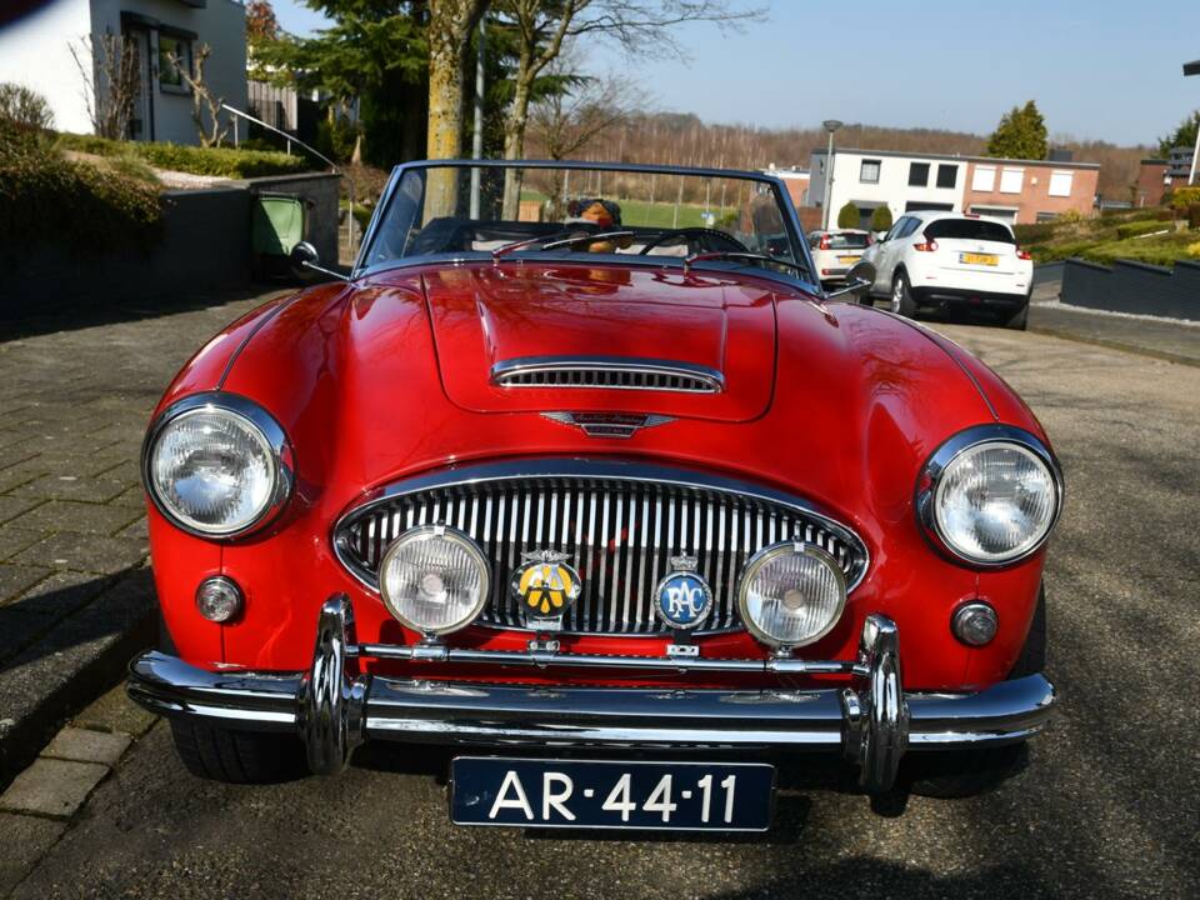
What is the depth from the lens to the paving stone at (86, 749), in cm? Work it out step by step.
Opposite edges: (40, 754), (132, 738)
Actual span across the view ≈ 22.9 cm
Span in pixels = √((132 - 40)² + (754 - 738)²) = 93 px
Focal length ≈ 1140 px
Depth = focal length × actual span / span in pixels = 1140 × 22.9 / 93 = 280.7 cm
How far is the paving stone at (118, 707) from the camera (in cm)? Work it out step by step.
Opposite edges: (78, 726), (124, 683)
Actual span across the view ≈ 16.4 cm
Span in pixels = √((124 - 78)² + (726 - 683)²) = 63 px
Depth = focal length × actual span / span in pixels = 1140 × 16.4 / 63 = 296.8 cm
